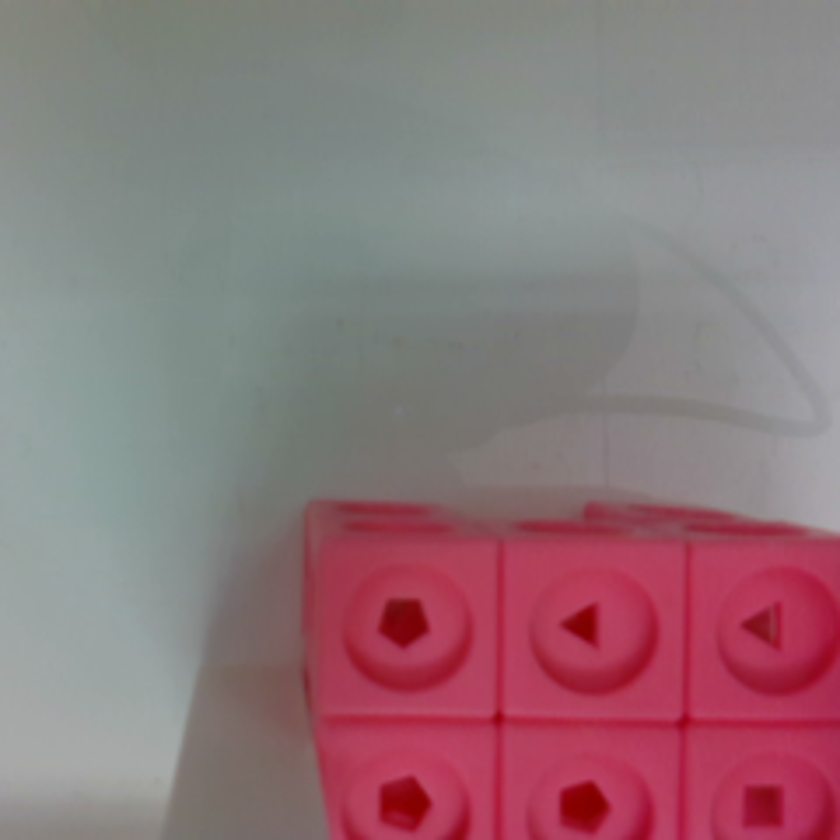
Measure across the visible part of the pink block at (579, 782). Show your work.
Physical size ≈ 1.8 cm
Endpoints: (502, 782), (677, 782)
Apparent size = 677 - 502 = 175 px
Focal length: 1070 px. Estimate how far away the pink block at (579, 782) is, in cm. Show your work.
Distance from the camera = focal length · physical size / apparent size = 1070 · 1.8 / 175 = 11.0 cm
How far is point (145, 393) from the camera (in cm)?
14.9
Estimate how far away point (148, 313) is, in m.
0.149
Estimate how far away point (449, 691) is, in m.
0.108
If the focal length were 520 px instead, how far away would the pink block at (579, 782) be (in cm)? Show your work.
Distance from the camera = focal length · physical size / apparent size = 520 · 1.8 / 175 = 5.3 cm
